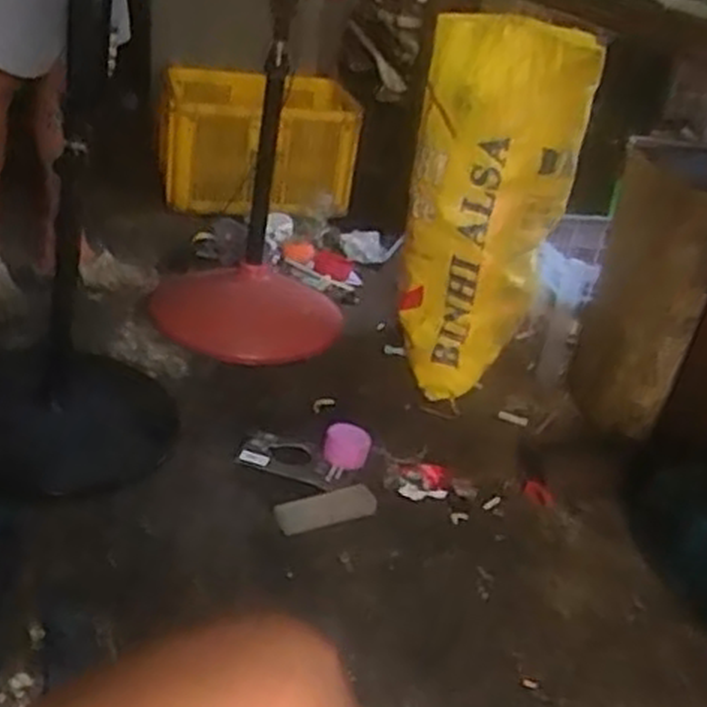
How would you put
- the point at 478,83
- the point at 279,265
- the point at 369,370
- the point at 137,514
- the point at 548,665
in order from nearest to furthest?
the point at 548,665 < the point at 137,514 < the point at 478,83 < the point at 369,370 < the point at 279,265

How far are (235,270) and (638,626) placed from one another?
3.372 ft

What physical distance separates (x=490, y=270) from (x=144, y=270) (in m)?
0.732

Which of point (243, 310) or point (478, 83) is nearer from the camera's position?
point (478, 83)

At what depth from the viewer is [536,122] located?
1466mm

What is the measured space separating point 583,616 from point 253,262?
0.958 m

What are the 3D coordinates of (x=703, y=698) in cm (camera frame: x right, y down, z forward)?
(43.4, 43.0, 110.6)

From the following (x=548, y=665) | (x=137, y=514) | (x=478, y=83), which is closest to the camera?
(x=548, y=665)

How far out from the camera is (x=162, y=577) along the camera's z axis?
3.933 ft

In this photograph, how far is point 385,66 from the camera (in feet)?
8.506

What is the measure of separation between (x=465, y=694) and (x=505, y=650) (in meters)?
0.085

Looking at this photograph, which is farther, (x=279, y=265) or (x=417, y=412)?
(x=279, y=265)

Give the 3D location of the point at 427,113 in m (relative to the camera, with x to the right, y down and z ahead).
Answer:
(0.133, -0.438, 1.609)

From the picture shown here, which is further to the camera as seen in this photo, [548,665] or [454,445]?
[454,445]

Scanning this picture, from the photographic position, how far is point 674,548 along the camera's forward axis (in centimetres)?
132.4

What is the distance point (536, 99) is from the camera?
1461 mm

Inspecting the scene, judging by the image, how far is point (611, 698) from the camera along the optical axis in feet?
3.567

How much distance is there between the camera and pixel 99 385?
142.2 centimetres

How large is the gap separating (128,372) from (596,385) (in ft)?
2.843

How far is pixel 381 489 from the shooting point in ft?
4.451

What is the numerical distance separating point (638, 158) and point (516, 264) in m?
0.269

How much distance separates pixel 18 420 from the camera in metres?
1.361

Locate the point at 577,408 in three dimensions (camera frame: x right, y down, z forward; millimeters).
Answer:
(428, 106, 1704)
